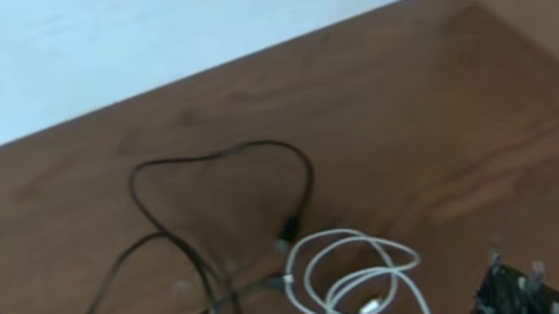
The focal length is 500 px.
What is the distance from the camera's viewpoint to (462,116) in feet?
2.059

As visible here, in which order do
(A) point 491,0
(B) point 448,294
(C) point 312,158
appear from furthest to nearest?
1. (A) point 491,0
2. (C) point 312,158
3. (B) point 448,294

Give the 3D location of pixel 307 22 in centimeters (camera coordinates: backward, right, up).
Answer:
(-73.9, 3.9, 19.8)

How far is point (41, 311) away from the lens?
50.2 centimetres

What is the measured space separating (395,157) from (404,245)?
115 millimetres

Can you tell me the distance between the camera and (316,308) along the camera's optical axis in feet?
1.599

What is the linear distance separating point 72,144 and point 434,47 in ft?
1.681

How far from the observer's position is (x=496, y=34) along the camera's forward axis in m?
0.717

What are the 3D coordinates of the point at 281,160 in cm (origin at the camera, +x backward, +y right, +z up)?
(-60.7, 0.0, -0.3)

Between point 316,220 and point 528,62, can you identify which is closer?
point 316,220

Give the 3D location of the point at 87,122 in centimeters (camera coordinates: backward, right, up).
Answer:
(-67.7, -27.0, 4.8)

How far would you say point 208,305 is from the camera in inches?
19.58

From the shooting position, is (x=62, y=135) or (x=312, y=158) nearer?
(x=312, y=158)

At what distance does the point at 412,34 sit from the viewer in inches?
28.88

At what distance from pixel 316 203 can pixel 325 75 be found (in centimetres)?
21.0

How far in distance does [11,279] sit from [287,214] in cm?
31.4

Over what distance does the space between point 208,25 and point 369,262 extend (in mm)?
370

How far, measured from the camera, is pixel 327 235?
21.16 inches

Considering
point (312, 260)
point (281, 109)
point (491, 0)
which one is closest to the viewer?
point (312, 260)

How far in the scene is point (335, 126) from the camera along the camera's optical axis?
25.01 inches

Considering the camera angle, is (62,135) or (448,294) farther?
(62,135)

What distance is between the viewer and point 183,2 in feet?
2.067

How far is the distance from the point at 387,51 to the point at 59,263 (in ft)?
1.659
